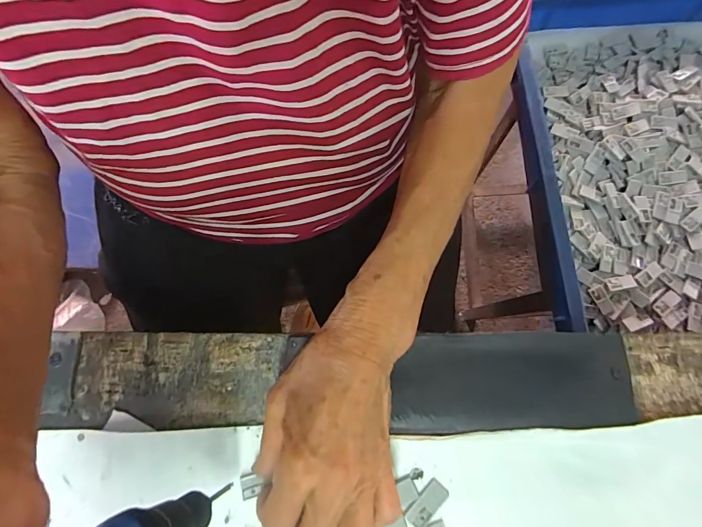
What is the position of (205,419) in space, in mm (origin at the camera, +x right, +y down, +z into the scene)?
(-93, 100, 259)

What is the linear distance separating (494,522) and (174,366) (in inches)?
8.84

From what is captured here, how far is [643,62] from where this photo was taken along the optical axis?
0.451 m

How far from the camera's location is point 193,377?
26.5 cm

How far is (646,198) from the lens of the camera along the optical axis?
1.296 ft

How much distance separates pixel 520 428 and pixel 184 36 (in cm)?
27.6

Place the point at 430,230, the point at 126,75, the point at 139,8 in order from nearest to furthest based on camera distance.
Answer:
the point at 139,8 → the point at 126,75 → the point at 430,230

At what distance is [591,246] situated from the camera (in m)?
0.395

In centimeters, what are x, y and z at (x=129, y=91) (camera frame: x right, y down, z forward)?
(-11.0, -8.6, 19.5)

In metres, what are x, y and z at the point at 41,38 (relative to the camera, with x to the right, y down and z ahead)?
(-0.130, -0.095, 0.165)

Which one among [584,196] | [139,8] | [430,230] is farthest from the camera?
[584,196]

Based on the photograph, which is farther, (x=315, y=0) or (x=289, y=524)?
(x=289, y=524)

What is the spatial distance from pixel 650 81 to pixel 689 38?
0.127 metres

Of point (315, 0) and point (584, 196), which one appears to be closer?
point (315, 0)

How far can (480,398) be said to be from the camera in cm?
23.5

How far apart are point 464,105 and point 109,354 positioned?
284 mm

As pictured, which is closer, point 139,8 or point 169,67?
point 139,8

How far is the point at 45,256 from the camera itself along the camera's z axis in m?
0.229

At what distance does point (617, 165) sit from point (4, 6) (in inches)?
19.65

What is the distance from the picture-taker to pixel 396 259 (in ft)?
0.728

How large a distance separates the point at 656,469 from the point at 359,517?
0.178 metres

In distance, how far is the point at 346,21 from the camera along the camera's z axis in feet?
0.625

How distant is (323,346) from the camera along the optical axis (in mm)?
209
